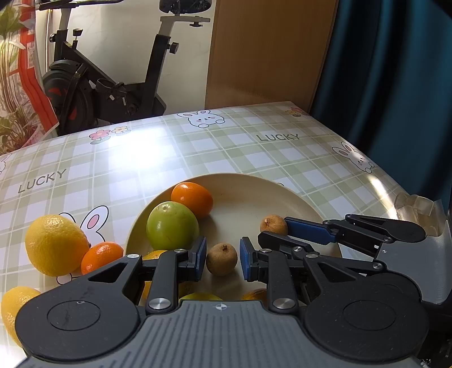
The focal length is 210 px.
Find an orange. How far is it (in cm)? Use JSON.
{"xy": [193, 196], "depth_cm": 19.6}
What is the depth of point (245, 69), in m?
0.501
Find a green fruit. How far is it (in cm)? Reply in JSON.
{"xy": [171, 226], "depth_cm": 15.9}
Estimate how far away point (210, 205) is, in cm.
20.5
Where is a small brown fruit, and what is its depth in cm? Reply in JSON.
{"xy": [222, 258], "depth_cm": 14.6}
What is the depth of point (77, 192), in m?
0.226
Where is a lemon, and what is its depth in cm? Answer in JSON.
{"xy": [57, 245], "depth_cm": 12.8}
